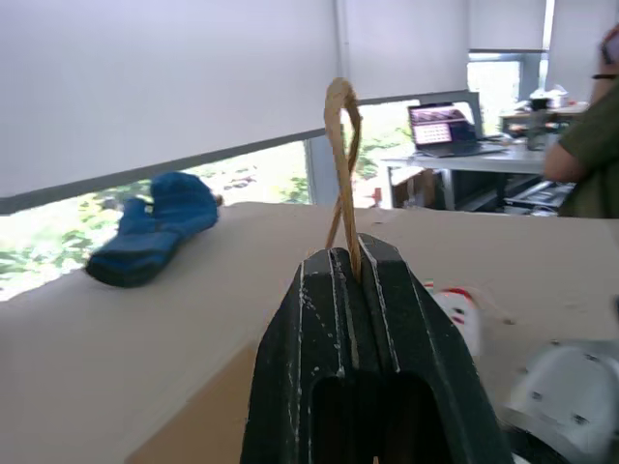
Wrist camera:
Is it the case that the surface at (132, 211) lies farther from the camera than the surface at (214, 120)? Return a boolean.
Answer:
False
